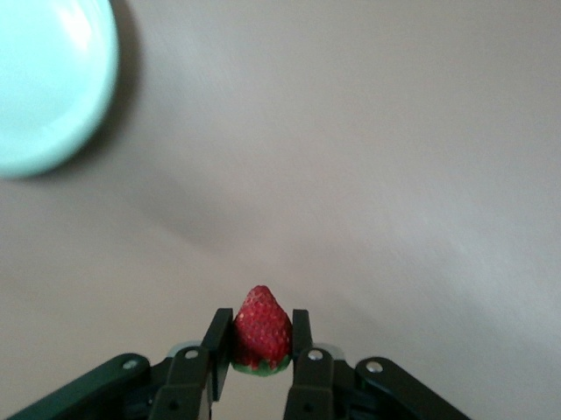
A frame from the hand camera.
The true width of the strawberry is 2.4 centimeters.
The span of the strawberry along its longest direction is 3.8 centimeters.
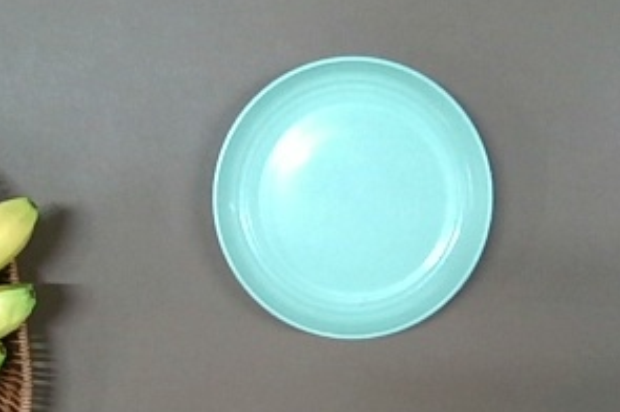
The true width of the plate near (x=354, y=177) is 19.9 centimeters.
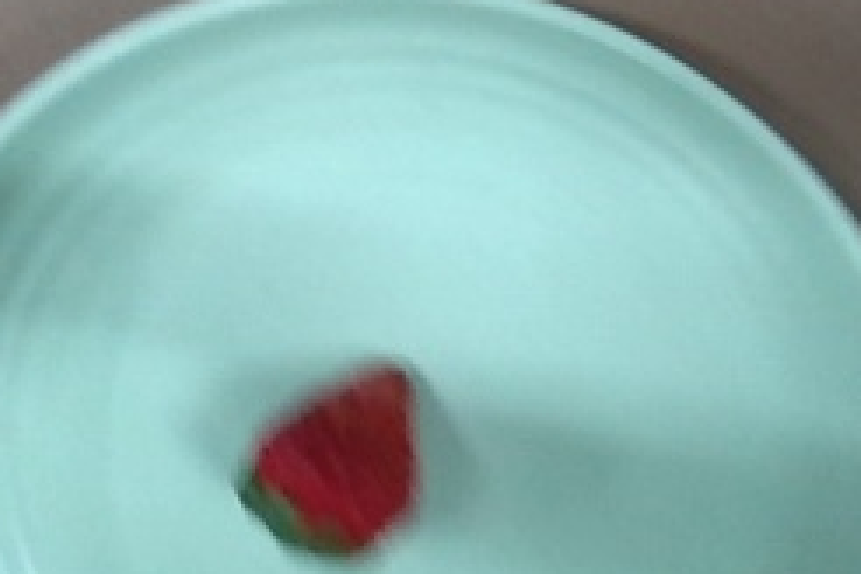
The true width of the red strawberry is 3.6 centimeters.
